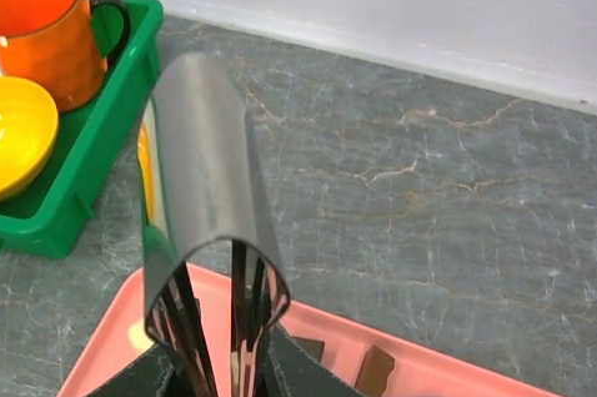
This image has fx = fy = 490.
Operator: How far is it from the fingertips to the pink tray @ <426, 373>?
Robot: 7.7 inches
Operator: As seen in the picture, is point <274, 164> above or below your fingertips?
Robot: above
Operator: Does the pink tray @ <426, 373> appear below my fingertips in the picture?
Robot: yes
